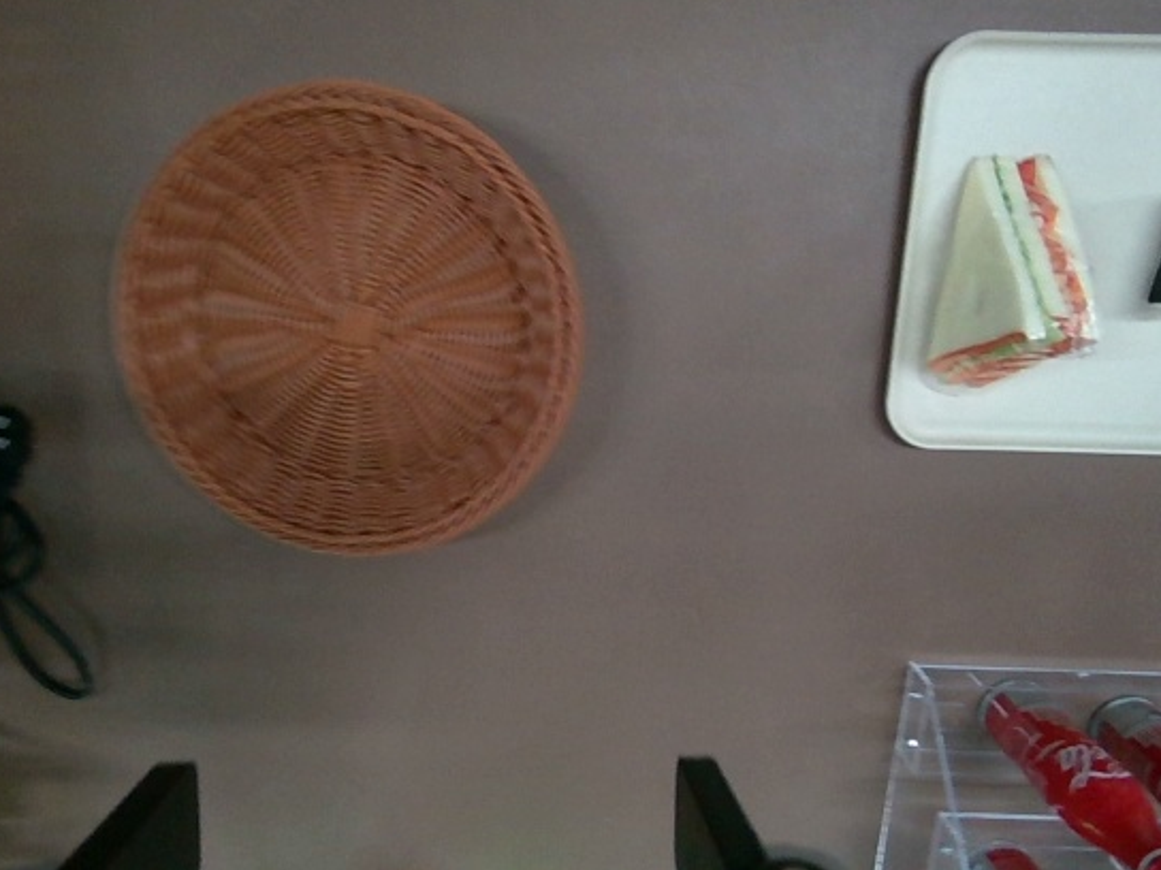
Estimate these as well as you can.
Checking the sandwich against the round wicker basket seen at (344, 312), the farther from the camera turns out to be the round wicker basket.
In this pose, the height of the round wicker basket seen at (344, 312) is 52 mm.
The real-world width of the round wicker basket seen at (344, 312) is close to 291 mm.
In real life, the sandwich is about 141 mm long.
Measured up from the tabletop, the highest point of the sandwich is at 94 mm.
